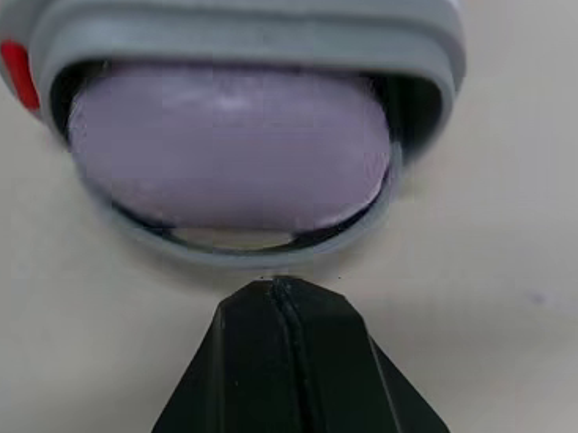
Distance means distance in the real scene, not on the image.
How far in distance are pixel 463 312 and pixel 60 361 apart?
0.07 meters

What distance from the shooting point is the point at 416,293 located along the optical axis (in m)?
0.11

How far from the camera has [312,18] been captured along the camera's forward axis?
3.40 inches

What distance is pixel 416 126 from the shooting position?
0.10 m

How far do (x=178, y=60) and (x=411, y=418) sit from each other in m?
0.05

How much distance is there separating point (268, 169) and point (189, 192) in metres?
0.01

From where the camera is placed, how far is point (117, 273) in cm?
10.7

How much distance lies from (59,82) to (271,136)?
0.105 feet

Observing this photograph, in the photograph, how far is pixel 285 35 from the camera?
3.36 inches

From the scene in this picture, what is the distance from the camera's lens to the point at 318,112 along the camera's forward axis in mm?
87

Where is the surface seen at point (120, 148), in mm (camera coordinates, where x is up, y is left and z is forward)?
(10, 24, 85)

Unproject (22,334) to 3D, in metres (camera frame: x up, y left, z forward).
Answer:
(-0.021, 0.046, 0.101)

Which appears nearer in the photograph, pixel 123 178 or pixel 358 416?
pixel 358 416

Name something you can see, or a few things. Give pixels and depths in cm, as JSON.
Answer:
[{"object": "soap", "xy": [229, 147], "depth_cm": 8.6}]

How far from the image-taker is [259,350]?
0.07 metres

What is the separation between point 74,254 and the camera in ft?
0.35
